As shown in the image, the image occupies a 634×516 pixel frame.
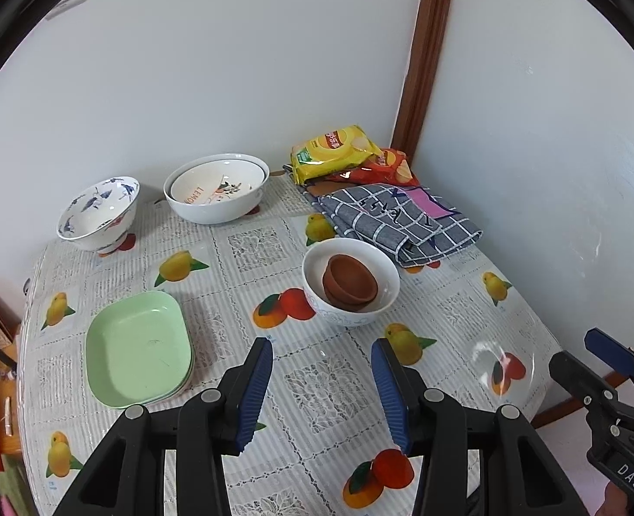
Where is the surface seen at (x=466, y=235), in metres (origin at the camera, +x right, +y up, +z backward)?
(0.274, 0.045, -0.439)

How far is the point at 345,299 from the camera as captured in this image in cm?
30.2

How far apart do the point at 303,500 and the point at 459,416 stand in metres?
0.229

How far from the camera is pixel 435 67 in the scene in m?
0.520

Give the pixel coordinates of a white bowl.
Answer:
(382, 296)

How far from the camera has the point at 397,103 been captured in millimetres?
638

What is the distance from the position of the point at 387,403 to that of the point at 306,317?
0.257 metres

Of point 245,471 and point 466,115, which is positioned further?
point 466,115

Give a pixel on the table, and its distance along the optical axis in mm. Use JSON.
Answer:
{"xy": [521, 322], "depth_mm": 359}

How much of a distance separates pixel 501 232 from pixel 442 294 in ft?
1.031

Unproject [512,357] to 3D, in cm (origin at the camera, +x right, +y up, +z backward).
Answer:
(30.4, -14.7, -31.0)

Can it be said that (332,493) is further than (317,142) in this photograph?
No

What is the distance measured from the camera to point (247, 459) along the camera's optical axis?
0.205 m

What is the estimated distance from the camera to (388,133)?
27.60 inches

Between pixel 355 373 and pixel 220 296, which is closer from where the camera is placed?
pixel 355 373

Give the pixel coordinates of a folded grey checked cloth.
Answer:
(395, 222)

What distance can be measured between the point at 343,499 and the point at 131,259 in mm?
449

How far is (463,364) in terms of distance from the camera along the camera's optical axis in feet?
0.992

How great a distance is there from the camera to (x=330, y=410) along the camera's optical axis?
253 mm

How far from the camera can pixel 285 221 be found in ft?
1.500

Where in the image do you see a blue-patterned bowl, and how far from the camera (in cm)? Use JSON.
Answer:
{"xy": [97, 214], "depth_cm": 39.5}
